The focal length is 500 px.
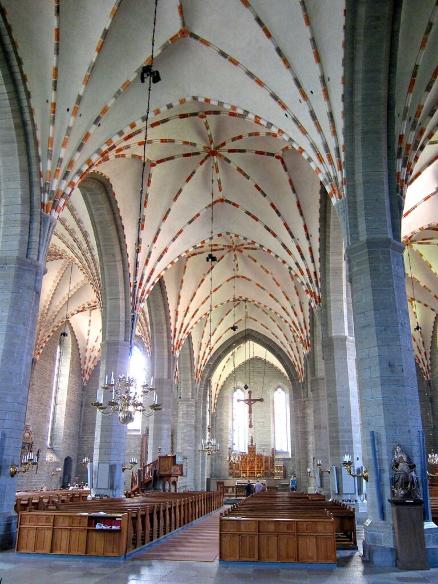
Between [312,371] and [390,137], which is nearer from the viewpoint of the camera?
[390,137]

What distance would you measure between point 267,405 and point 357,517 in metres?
24.4

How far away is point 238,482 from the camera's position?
33.5 meters

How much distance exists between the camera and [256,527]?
28.3 feet

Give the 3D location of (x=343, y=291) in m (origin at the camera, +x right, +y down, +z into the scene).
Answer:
(4.25, -0.03, 17.12)

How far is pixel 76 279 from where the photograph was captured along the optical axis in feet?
80.8

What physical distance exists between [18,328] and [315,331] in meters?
15.4

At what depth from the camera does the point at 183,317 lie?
2491cm

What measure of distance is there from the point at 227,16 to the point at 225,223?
9720 mm

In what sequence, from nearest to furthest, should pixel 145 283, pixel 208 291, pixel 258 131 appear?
pixel 258 131, pixel 145 283, pixel 208 291

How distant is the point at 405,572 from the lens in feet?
25.9

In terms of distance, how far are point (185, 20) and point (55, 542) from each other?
1215 cm

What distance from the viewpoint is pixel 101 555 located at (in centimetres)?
910

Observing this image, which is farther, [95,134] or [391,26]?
[95,134]

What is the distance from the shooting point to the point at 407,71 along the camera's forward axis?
11.4 meters

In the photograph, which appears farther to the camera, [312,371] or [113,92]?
[312,371]

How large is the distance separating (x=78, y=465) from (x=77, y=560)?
23157 millimetres

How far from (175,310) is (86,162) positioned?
11643mm

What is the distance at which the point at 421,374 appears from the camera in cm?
2931

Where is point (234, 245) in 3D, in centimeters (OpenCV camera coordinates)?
(74, -219, 2367)

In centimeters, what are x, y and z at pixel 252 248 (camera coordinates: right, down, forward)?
(159, -205, 2384)

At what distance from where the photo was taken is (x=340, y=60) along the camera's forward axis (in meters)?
11.2

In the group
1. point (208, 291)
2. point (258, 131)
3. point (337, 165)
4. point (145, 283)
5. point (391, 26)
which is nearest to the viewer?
point (391, 26)
